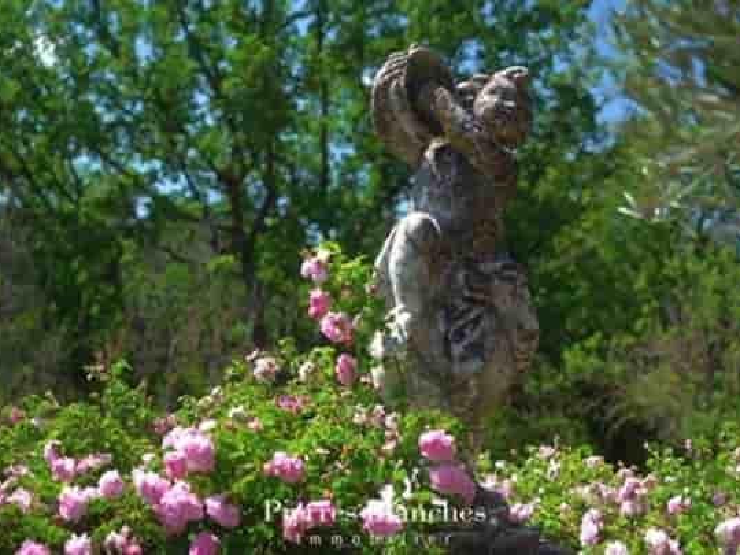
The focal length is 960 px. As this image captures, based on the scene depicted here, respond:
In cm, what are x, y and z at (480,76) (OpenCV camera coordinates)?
(61, -111, 528)

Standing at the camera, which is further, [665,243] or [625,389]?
[665,243]

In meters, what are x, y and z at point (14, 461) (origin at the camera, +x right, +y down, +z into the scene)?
(-1.71, 0.88, 4.61)

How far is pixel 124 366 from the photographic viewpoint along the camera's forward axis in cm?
485

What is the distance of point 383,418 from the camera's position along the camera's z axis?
13.6 ft

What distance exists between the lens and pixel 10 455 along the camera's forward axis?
15.1 ft

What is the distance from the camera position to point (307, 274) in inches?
177

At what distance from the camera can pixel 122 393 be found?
4.87 m

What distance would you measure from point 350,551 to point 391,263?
61.7 inches

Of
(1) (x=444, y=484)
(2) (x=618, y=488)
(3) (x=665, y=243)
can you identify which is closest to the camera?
(1) (x=444, y=484)

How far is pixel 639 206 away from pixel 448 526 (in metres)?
2.13

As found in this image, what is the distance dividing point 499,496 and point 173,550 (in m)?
1.77

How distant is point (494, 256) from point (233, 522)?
7.05ft

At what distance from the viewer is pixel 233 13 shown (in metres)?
17.0

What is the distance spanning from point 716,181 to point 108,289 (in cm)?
1633

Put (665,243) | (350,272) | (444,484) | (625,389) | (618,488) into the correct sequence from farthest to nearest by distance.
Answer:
(665,243)
(625,389)
(618,488)
(350,272)
(444,484)

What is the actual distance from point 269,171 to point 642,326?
24.5ft

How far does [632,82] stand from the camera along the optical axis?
8.15 feet

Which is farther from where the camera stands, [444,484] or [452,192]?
[452,192]

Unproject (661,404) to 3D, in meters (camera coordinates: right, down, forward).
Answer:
(4.69, 2.05, 15.37)

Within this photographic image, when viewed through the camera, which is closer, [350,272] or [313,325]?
[350,272]

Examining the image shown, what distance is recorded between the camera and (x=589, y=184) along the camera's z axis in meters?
16.5

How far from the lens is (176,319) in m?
16.5
